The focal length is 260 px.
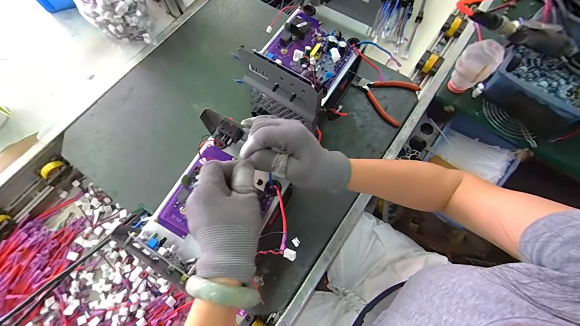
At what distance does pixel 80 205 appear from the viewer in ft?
1.96

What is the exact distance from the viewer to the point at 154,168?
568 millimetres

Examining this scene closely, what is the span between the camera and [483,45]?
0.53 metres

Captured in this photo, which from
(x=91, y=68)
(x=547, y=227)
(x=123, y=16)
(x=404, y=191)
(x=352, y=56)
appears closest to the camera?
(x=547, y=227)

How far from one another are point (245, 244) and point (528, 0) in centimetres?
89.8

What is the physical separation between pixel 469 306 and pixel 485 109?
1.625 ft

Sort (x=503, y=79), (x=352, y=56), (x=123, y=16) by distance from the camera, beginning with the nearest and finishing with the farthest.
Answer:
(x=352, y=56)
(x=503, y=79)
(x=123, y=16)

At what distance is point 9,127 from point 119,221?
1.080 feet

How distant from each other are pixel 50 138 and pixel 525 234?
2.742 feet

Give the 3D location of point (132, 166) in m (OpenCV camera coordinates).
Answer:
(-0.337, 0.007, 0.567)

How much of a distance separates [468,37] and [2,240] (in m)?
1.15

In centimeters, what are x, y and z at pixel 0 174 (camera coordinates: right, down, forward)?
(-61.5, 2.4, 56.2)

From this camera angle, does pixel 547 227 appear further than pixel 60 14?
No

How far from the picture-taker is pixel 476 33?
2.116ft

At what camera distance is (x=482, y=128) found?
59.5cm

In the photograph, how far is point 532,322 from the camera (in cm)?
20.6

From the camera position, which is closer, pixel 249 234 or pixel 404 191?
pixel 249 234

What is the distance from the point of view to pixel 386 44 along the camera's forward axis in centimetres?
74.9

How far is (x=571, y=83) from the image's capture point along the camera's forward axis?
1.790 feet

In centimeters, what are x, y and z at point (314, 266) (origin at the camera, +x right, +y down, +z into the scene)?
(4.5, 18.9, 48.0)

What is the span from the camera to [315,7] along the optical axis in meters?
0.51

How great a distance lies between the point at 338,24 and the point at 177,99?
383 millimetres

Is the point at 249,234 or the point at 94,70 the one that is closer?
the point at 249,234
